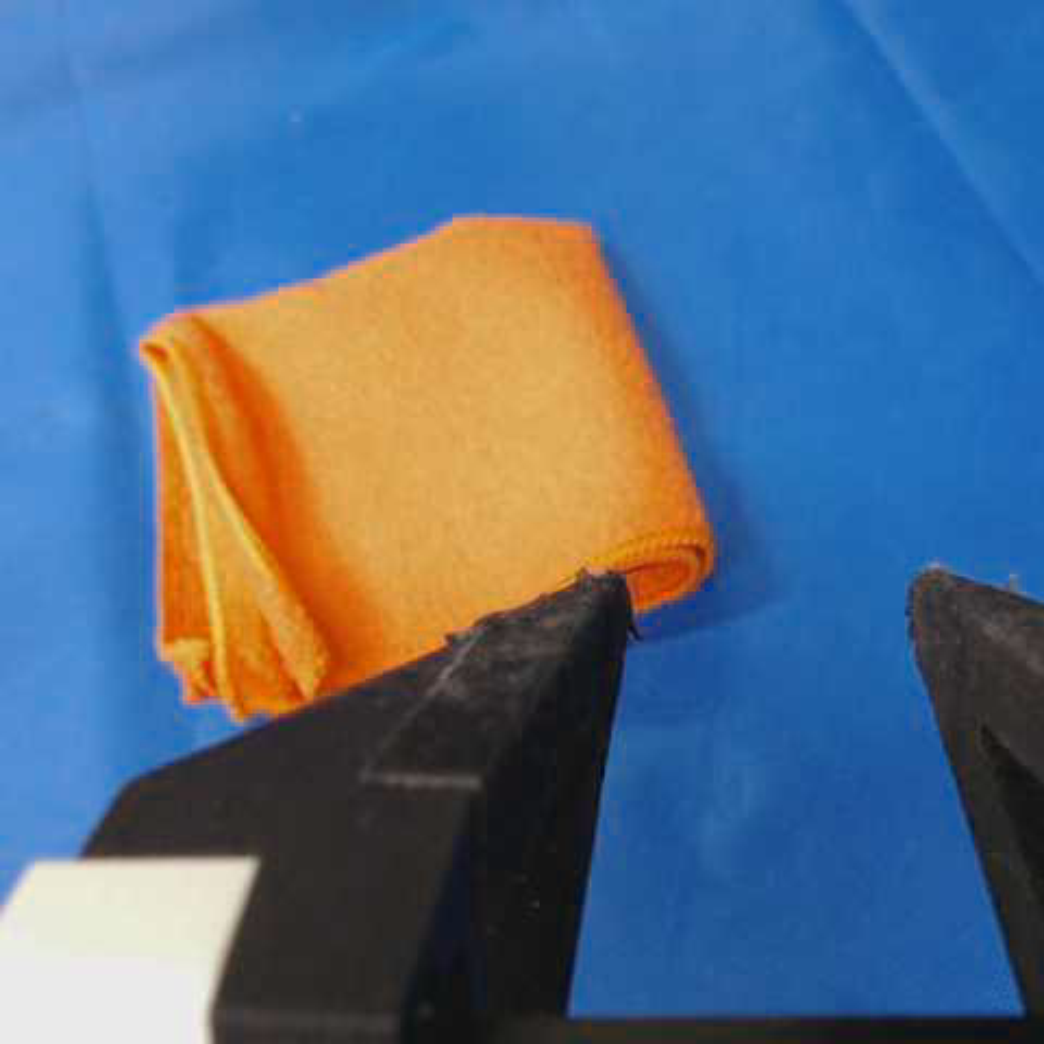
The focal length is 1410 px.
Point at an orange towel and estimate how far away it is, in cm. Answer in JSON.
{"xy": [416, 446], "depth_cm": 37.6}
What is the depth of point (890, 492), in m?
0.375
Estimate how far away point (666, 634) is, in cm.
35.4
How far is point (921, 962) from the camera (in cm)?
30.2
